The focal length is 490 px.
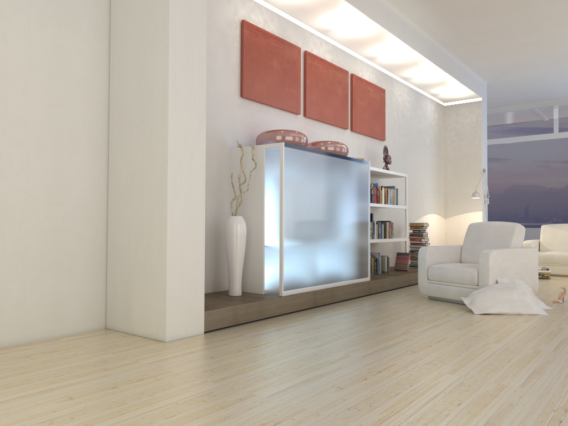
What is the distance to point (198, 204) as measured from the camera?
361 cm

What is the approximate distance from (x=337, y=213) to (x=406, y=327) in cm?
163

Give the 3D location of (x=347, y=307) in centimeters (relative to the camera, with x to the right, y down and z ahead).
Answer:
(63, 93, 486)

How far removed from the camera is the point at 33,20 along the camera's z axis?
11.1ft

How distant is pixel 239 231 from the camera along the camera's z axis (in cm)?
440

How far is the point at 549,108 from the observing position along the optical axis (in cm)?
1125

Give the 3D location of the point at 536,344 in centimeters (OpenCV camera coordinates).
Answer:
(171, 90, 334)

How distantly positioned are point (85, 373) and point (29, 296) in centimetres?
101

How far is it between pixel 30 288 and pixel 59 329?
372 millimetres

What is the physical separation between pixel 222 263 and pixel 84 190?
61.9 inches

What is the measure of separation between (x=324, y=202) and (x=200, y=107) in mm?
1844

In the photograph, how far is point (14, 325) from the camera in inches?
129

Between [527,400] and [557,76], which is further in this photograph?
[557,76]

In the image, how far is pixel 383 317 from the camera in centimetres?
434

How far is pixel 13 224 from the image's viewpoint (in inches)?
129

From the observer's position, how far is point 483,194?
30.6ft

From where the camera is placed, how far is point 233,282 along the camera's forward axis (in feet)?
14.5

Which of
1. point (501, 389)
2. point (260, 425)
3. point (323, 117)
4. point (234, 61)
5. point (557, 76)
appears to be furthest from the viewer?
point (557, 76)

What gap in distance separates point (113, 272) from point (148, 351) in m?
0.89

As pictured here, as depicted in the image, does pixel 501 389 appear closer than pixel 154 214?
Yes

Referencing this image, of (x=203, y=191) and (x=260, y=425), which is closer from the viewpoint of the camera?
(x=260, y=425)

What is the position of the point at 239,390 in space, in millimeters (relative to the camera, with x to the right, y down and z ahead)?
(-214, 861, 2383)

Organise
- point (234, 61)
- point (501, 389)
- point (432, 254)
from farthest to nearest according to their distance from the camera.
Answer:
point (432, 254) → point (234, 61) → point (501, 389)
